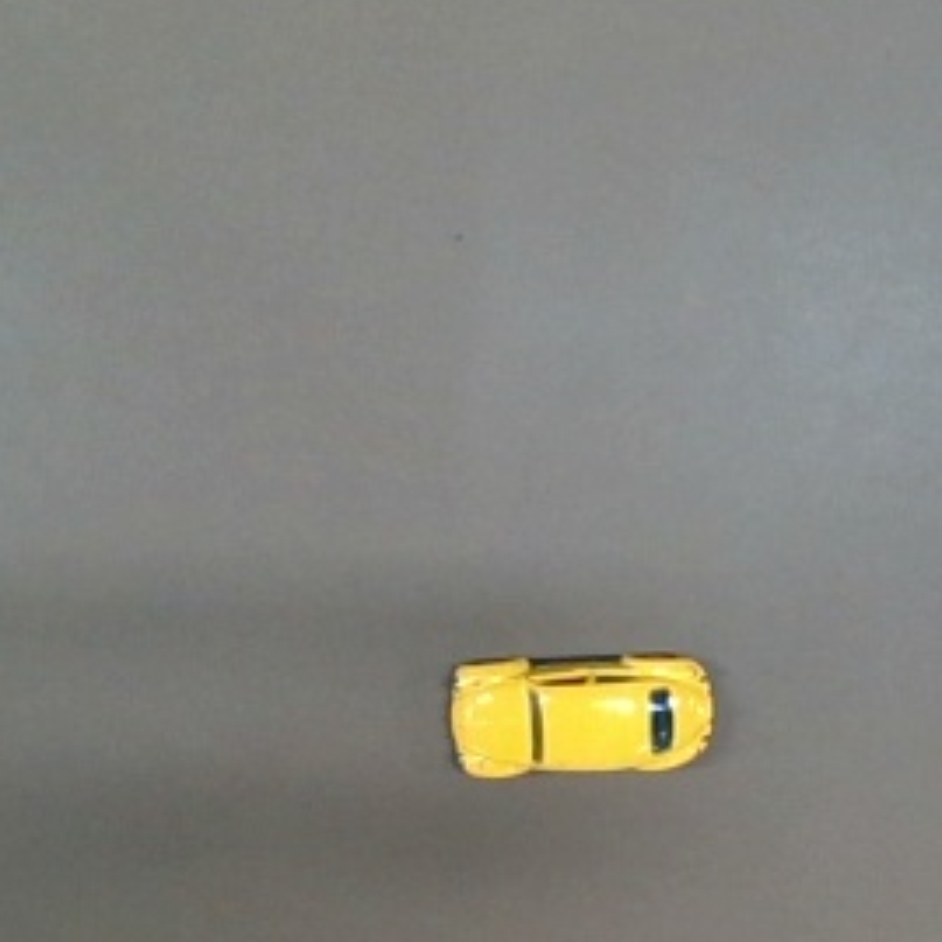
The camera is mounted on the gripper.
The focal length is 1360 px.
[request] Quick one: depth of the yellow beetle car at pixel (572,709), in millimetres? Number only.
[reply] 521
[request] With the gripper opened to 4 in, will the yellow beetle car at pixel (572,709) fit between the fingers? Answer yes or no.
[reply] Yes.
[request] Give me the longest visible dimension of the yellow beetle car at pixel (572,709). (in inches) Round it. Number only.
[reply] 4
